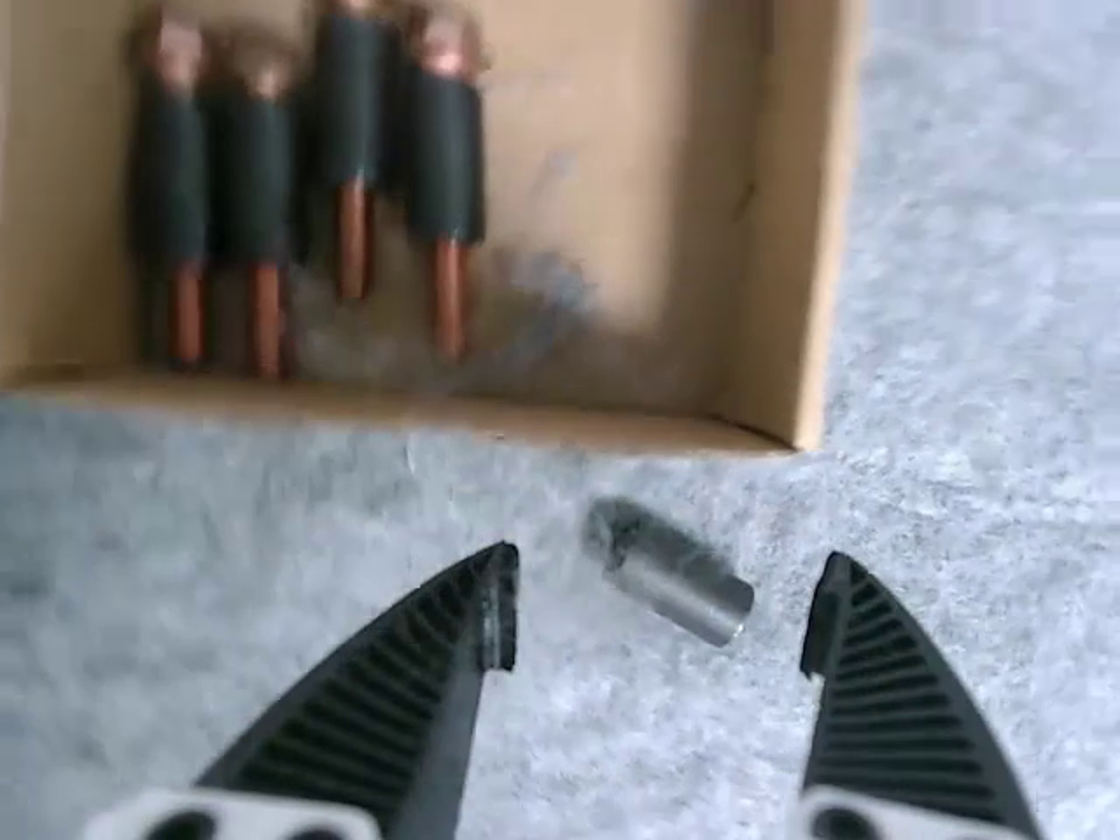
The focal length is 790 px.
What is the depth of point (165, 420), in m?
0.190
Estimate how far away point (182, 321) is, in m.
0.179
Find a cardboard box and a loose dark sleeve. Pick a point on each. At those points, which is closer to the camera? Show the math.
Cardboard box: pixel (797, 230), depth ≈ 16.5 cm
Loose dark sleeve: pixel (669, 571), depth ≈ 18.8 cm
Depths: 16.5 < 18.8
Closer to the camera: cardboard box
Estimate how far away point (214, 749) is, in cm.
19.6
